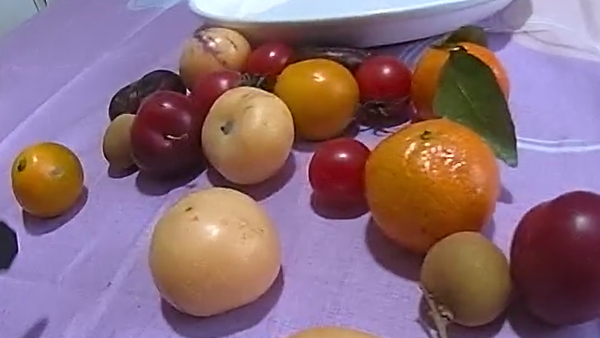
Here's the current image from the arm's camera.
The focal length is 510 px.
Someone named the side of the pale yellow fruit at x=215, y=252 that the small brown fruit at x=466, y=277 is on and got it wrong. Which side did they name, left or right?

left

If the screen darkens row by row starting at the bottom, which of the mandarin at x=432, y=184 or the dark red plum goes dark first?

the dark red plum

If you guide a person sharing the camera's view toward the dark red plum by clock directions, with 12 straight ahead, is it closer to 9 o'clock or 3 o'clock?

3 o'clock

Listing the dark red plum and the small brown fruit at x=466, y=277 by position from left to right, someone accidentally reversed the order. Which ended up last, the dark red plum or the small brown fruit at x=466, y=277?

the small brown fruit

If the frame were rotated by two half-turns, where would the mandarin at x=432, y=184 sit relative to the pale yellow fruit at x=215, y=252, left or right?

right

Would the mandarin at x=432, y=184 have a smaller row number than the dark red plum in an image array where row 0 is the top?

yes

